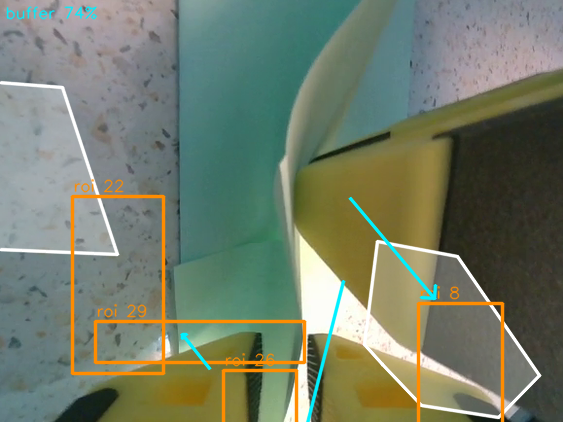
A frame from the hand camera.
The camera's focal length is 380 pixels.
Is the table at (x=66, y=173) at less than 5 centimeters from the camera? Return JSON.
{"result": false}
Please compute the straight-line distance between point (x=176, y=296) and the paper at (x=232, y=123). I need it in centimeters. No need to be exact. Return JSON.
{"result_cm": 5}
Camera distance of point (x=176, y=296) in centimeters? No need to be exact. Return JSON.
{"result_cm": 10}
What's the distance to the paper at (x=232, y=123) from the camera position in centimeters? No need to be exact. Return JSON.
{"result_cm": 10}
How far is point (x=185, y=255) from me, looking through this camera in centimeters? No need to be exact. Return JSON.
{"result_cm": 10}
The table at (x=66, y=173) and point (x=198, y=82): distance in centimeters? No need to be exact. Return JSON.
{"result_cm": 4}
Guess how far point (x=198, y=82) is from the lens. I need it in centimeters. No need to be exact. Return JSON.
{"result_cm": 9}
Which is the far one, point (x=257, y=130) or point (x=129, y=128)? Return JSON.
{"result": "point (x=257, y=130)"}
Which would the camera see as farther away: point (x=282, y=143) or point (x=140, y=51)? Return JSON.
{"result": "point (x=282, y=143)"}
